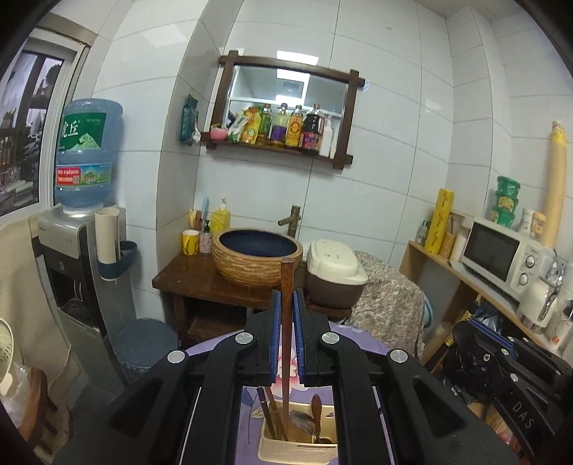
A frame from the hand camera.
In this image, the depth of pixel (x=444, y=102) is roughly 94 cm.
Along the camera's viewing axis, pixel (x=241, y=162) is 105 cm out.
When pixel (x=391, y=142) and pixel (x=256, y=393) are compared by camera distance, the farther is pixel (x=391, y=142).
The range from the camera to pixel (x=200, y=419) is 4 cm.
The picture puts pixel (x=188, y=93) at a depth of 70 cm.
